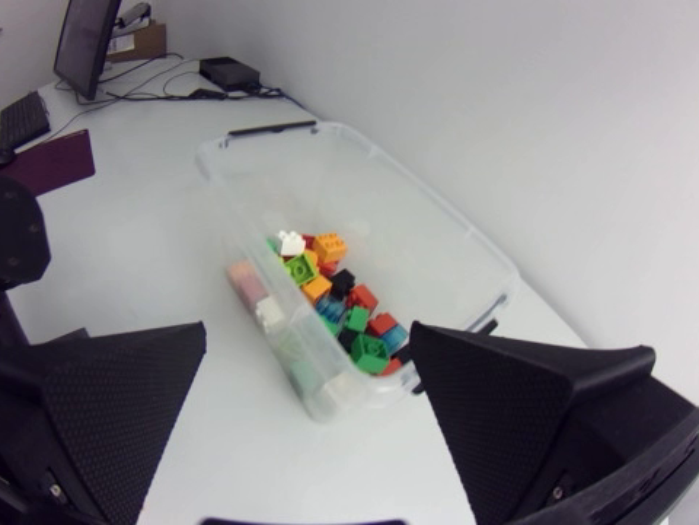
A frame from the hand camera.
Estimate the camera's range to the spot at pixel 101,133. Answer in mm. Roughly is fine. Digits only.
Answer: 568
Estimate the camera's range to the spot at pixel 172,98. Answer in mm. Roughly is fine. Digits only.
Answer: 743
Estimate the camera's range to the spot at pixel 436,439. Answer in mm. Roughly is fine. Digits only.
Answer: 321
